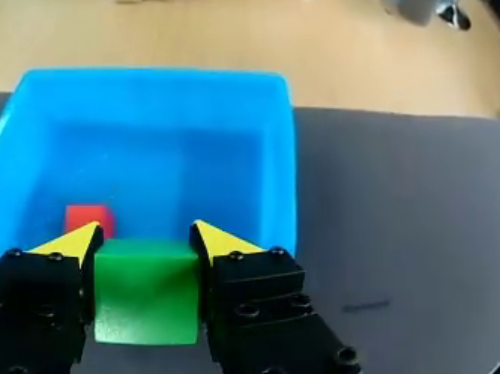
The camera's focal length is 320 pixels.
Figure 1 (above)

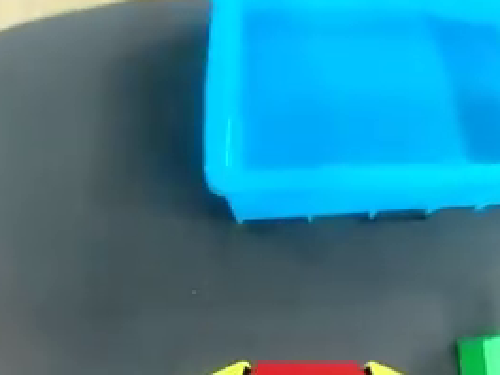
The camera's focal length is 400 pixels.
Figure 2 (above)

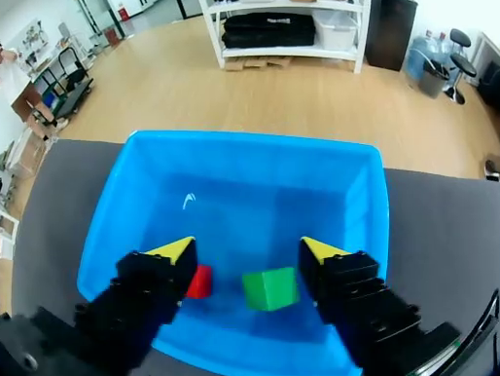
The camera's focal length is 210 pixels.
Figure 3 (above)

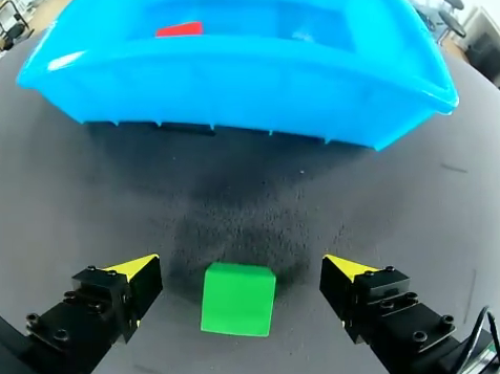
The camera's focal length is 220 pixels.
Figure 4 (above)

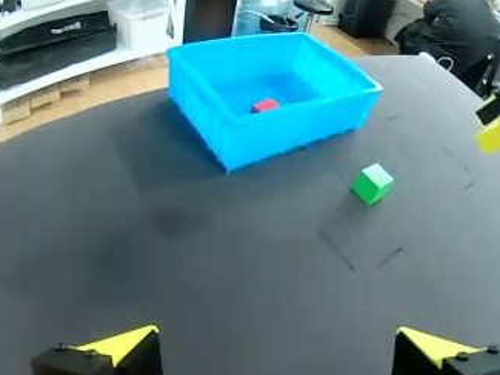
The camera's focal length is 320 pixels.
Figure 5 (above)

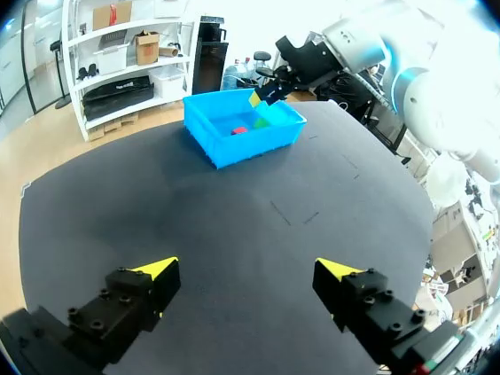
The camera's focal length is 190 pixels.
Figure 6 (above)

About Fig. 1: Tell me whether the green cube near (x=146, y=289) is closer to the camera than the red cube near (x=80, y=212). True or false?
True
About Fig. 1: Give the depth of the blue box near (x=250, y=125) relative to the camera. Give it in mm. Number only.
275
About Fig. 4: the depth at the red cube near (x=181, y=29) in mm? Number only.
109
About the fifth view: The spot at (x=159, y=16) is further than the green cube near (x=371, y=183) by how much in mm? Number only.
1247
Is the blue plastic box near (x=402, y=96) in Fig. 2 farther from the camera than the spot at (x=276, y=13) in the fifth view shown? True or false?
False
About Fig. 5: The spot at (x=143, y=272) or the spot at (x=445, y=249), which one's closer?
spot at (x=143, y=272)
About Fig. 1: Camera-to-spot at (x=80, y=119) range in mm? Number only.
263
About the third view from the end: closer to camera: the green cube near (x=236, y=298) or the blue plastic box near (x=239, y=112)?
green cube
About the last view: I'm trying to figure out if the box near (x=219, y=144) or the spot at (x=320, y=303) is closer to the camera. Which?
spot at (x=320, y=303)
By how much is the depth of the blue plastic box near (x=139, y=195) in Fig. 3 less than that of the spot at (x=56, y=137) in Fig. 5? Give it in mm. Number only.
144
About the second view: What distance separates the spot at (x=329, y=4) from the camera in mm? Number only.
250
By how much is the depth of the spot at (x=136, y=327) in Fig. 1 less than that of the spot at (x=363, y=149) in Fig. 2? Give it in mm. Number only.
131
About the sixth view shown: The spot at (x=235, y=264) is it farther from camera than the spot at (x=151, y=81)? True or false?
False
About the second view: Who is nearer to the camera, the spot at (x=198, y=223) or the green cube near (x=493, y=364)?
green cube near (x=493, y=364)
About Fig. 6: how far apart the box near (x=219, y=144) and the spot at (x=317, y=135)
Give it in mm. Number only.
339
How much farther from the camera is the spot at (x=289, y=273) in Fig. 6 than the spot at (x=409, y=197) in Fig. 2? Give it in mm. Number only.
63
